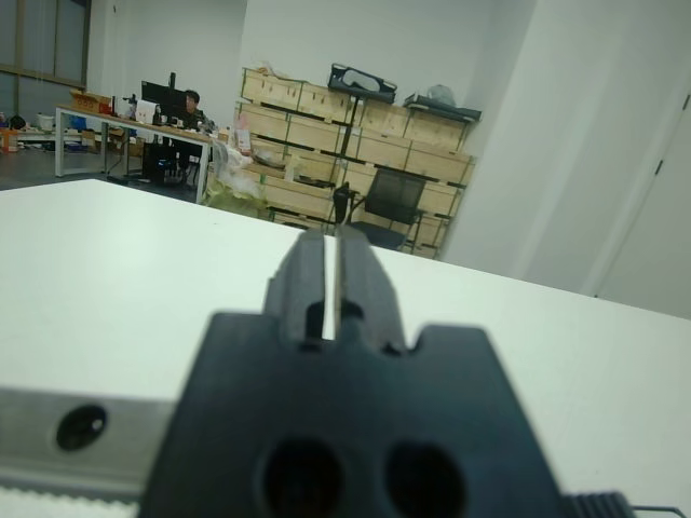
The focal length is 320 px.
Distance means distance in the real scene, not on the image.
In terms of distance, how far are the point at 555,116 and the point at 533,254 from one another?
37.41 inches

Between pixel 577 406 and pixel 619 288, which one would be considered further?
pixel 619 288

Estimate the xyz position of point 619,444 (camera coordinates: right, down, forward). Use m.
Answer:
(0.257, 0.162, 0.272)

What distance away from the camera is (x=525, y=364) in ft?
1.208

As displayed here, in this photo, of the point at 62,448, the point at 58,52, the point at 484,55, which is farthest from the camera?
the point at 58,52

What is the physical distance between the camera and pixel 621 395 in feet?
1.130

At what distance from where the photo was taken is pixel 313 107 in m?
2.836

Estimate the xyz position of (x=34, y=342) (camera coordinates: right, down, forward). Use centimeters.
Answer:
(-22.1, 6.1, 23.3)

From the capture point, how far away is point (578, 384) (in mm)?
350

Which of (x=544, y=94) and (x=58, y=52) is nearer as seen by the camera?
(x=544, y=94)

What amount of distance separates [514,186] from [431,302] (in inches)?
90.63

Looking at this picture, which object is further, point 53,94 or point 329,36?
point 53,94

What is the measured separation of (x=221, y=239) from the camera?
528 millimetres

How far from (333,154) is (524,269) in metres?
1.839

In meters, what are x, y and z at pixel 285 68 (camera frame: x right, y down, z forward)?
(-0.403, -1.771, 2.916)

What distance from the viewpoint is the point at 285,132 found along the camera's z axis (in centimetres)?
293.3

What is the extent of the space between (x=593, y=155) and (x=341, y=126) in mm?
1879

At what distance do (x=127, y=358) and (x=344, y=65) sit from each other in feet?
10.343

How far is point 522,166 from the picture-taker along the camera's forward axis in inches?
89.73

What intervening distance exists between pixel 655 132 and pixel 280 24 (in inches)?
116.67

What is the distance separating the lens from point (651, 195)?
1942 millimetres

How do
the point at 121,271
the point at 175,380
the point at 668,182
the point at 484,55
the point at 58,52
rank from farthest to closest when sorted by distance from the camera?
the point at 58,52 → the point at 484,55 → the point at 668,182 → the point at 121,271 → the point at 175,380

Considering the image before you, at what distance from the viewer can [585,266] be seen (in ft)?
7.283
